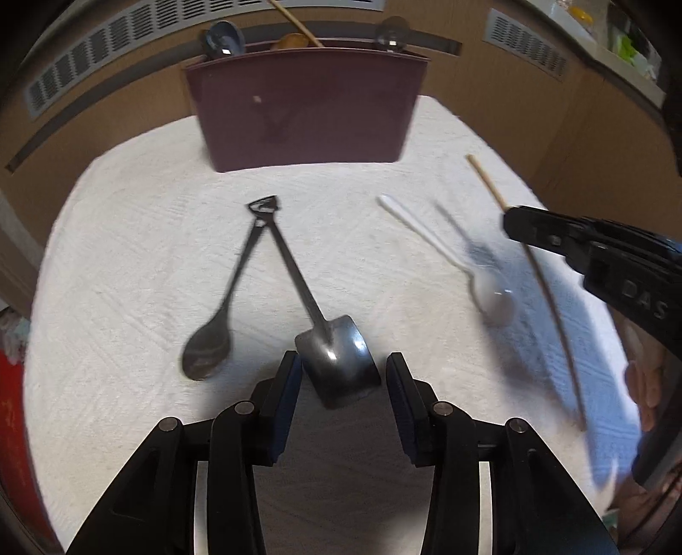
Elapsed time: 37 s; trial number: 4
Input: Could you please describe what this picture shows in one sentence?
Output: A black gripper is poised over a white textured surface with a dark spoon, a shovel-shaped metal spoon and a white spoon on it, while a second black gripper at the right is by a thin wooden stick and a maroon container of utensils stands at the back.
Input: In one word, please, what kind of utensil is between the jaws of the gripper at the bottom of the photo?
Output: Spoon
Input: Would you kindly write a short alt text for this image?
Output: Robot grippers above a white-covered table with assorted spoons and a maroon utensil container.
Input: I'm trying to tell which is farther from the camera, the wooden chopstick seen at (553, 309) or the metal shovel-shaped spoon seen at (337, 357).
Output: The wooden chopstick.
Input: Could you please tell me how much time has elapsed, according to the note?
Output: The elapsed time is 37 s.
